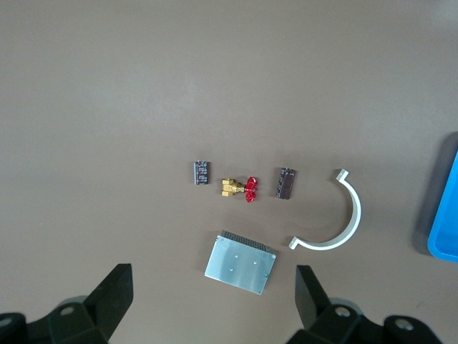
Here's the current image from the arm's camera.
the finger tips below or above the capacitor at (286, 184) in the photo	Below.
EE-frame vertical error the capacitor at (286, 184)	7 mm up.
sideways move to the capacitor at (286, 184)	123 mm to the right.
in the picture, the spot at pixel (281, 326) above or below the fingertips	Below.
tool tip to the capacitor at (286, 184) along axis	406 mm.
